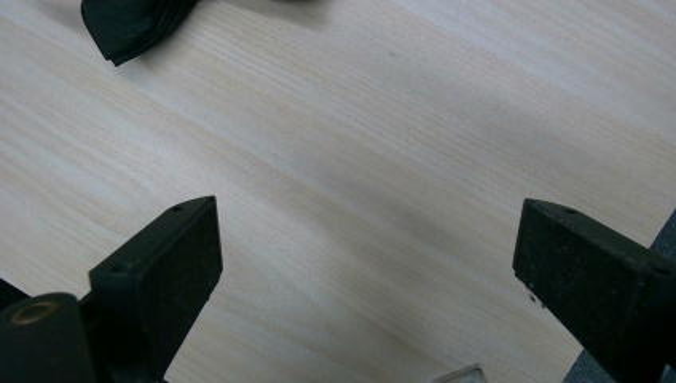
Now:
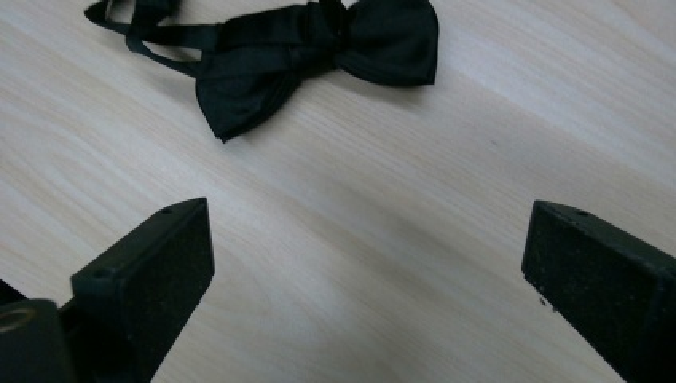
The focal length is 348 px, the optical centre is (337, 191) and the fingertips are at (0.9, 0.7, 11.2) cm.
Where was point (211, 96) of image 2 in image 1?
[97, 18]
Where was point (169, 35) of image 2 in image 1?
out of view
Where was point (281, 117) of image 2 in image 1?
[178, 40]
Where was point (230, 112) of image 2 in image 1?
[116, 31]
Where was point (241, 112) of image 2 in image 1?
[129, 31]
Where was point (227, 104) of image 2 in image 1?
[113, 24]
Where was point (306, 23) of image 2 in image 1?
out of view
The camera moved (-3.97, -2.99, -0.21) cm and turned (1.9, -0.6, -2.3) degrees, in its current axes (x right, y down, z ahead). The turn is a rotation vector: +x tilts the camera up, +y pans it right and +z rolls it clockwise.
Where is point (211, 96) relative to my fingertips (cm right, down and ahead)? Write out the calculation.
In image 1: (97, 18)
Lens distortion: small
Corrected for the turn = (97, 18) rotated by (-1.9, 0.6, 2.3) degrees = (113, 24)
Disparity in x = 113 - 211 = -98 px
Pixels from centre = 113 - 337 = -224 px
Depth = (focal length * move right - pixels from centre * move ahead) / disparity = (348 * (-3.97) - (-224) * (-0.21)) / (-98) = (-1381.56 - 47.04) / (-98) = -1428.6 / (-98) = 14.6 cm
Right of the camera = (x - centre x) * depth / focal length = (211 - 337) * 14.6 / 348 = -5.3 cm
Down from the camera = (y - centre y) * depth / focal length = (96 - 191) * 14.6 / 348 = -4.0 cm
Offset = (right, down, depth) - fingertips = (-5.3, -4.0, 14.6) - (0.9, 0.7, 11.2) = (-6.2, -4.7, 3.4) cm
Between the fingers? no
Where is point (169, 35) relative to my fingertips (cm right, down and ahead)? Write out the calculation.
In image 1: out of view, so can't triangulate
Depth by eye: about 15.5 cm
Right of the camera = (x - centre x) * depth / focal length = (169 - 337) * 15.5 / 348 = -7.5 cm
Down from the camera = (y - centre y) * depth / focal length = (35 - 191) * 15.5 / 348 = -6.9 cm
Offset = (right, down, depth) - fingertips = (-7.5, -6.9, 15.5) - (0.9, 0.7, 11.2) = (-8.4, -7.6, 4.3) cm
Between the fingers? no
